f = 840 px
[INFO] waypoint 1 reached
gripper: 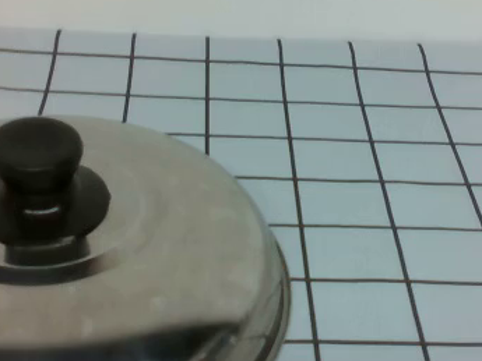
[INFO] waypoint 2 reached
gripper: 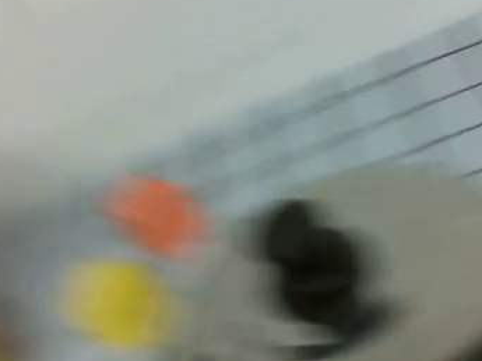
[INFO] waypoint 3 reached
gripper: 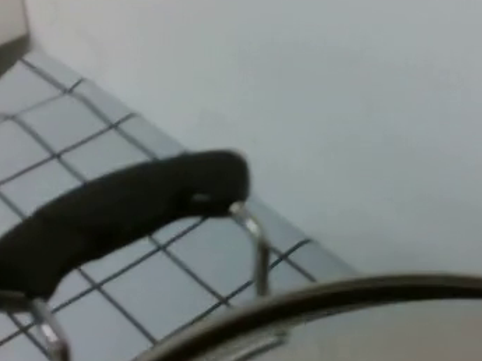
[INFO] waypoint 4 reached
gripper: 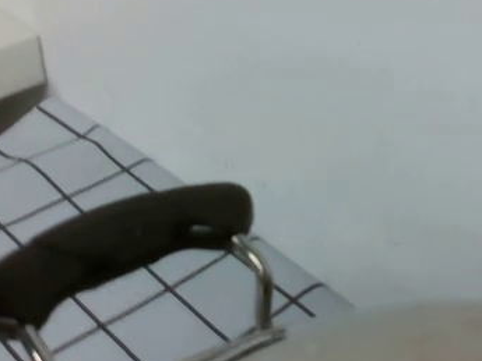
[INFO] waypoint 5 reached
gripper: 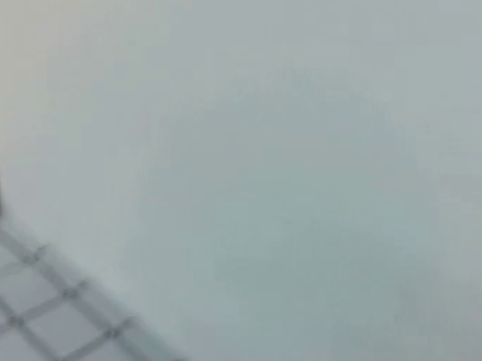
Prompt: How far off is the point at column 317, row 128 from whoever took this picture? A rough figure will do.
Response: 369 millimetres.

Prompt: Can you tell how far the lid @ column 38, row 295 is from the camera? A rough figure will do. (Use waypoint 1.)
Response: 316 millimetres.

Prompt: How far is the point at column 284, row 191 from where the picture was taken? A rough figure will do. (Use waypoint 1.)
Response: 460 millimetres.

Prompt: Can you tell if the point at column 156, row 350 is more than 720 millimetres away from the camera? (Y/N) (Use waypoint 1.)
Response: N.

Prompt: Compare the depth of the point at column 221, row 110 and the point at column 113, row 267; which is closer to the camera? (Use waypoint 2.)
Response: The point at column 113, row 267.

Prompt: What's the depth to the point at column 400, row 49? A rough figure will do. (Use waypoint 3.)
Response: 336 millimetres.

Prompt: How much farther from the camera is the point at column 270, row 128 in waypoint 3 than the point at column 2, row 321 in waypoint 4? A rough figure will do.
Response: 229 millimetres.

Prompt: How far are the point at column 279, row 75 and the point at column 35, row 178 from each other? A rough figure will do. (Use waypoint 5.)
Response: 273 millimetres.

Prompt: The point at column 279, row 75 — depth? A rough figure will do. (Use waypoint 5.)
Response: 374 millimetres.

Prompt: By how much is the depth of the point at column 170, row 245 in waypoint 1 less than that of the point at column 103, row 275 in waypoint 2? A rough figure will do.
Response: 144 millimetres.

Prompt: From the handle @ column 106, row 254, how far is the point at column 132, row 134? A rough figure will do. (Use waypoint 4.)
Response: 322 millimetres.

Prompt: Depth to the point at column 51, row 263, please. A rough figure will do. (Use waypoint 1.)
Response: 326 millimetres.

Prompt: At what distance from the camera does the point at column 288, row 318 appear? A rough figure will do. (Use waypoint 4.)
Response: 399 millimetres.

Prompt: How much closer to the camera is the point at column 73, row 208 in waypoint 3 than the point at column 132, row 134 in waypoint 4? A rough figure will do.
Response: 308 millimetres.

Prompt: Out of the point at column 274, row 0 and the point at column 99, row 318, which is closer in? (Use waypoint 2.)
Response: The point at column 99, row 318.

